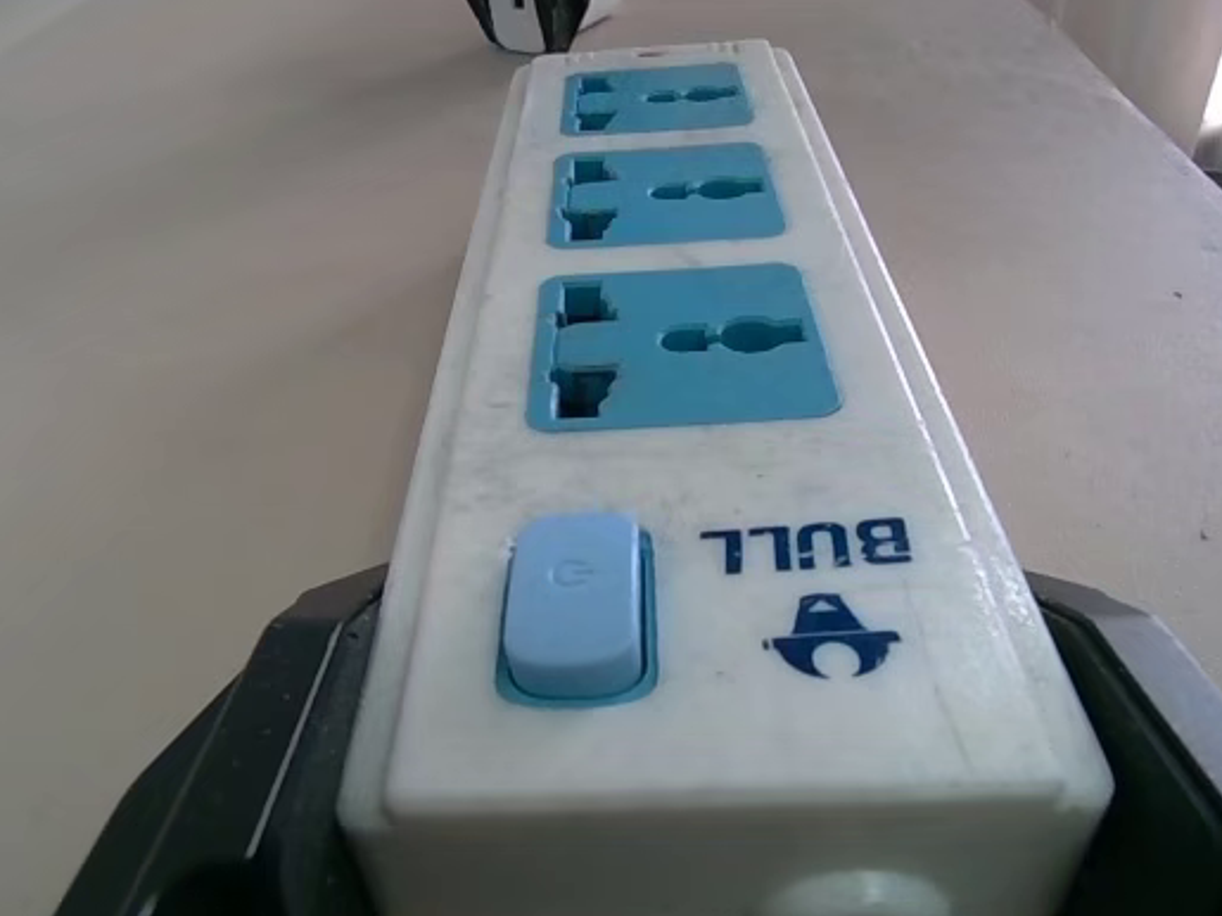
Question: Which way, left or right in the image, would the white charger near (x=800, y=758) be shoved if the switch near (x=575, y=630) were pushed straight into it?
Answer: right

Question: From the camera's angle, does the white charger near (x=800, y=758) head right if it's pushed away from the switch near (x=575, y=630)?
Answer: yes

